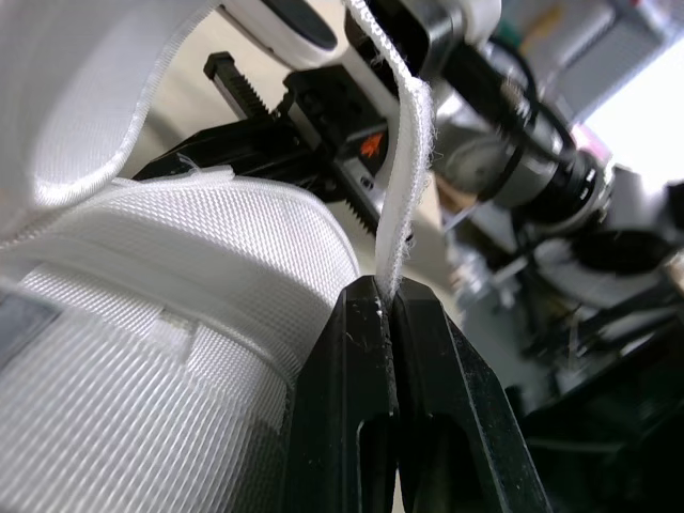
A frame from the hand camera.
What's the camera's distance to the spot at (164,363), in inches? 2.7 in
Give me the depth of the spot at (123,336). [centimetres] 6.9 cm
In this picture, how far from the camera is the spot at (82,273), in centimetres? 7.8 cm
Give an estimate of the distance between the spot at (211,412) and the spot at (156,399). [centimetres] 0.9 cm
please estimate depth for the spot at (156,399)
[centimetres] 6.5 cm
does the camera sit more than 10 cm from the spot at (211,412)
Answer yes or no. no
